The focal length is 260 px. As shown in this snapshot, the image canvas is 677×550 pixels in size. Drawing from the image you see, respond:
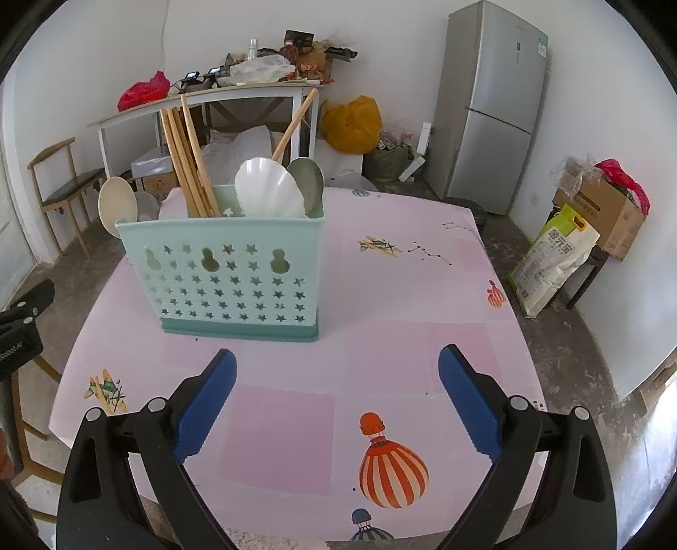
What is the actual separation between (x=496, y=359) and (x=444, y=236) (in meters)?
0.268

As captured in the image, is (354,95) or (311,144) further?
(354,95)

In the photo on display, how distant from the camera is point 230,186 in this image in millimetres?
207

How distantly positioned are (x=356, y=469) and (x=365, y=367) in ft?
0.347

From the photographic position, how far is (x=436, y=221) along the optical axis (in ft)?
1.653

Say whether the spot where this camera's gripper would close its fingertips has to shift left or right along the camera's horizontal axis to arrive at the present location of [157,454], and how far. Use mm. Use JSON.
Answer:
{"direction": "left", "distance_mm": 43}

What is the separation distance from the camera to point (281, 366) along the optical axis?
0.803 ft

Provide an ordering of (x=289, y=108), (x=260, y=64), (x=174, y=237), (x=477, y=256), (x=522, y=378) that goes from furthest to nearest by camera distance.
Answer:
(x=289, y=108)
(x=260, y=64)
(x=477, y=256)
(x=522, y=378)
(x=174, y=237)

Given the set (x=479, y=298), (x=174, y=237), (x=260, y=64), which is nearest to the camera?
(x=174, y=237)

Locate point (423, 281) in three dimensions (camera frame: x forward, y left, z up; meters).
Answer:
(0.358, -0.128, -0.002)

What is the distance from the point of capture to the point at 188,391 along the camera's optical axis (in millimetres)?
67

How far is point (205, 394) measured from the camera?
7.2 cm

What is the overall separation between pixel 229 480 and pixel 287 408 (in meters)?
0.089

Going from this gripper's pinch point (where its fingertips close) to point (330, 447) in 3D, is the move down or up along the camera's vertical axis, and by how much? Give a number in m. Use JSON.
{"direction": "down", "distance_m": 0.106}

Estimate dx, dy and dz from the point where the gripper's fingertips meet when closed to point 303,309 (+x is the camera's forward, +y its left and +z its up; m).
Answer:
(0.113, 0.030, 0.009)

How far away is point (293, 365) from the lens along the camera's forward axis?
24.7 centimetres

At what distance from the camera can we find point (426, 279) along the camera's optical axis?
1.189ft

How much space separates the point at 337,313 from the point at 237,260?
14.4 centimetres

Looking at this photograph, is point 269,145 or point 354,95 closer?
point 269,145

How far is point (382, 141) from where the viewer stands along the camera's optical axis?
5.615 feet

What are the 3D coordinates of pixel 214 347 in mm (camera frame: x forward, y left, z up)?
(249, 127, -72)

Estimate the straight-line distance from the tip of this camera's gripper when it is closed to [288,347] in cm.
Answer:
14.5

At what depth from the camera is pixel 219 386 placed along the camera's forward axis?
0.270ft

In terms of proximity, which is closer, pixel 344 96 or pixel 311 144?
pixel 311 144

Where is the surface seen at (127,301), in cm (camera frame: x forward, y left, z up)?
(27.5, 28.6, -3.0)

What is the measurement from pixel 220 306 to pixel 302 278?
0.089 metres

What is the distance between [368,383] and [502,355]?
177 mm
